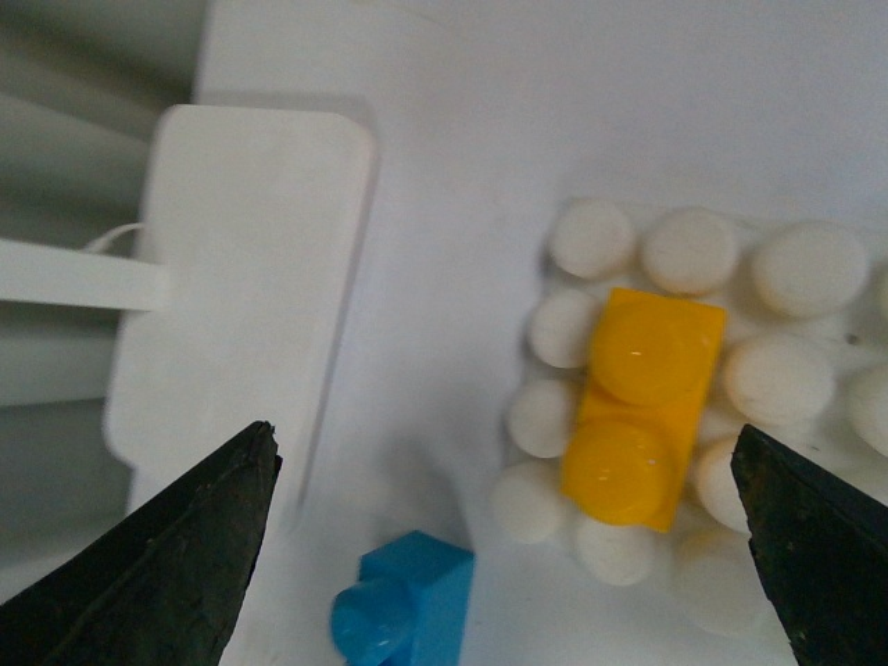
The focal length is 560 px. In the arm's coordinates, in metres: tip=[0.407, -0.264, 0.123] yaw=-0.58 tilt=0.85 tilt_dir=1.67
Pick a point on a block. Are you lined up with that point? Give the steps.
Block: pixel (638, 411)
Going straight down, the gripper lands at: (608, 430)
Gap right in the image: about 0.005 m
Gap up in the image: about 0.006 m
Image right, in the arm's axes = (cos(yaw), sin(yaw)) = (cos(-0.58), sin(-0.58)) = (0.836, -0.548)
Image up, in the arm's axes = (-sin(yaw), cos(yaw)) = (0.548, 0.836)
Move = gap right * image right + gap up * image up = 0.005 * (0.836, -0.548) + 0.006 * (0.548, 0.836) = (0.007, 0.002) m
Target = tip + move = (0.407, -0.264) + (0.007, 0.002) = (0.414, -0.262) m
Length of the move = sqrt(0.007^2 + 0.002^2) = 0.007 m
Lined up (within 0.02 m)? 0.007 < 0.02, so yes
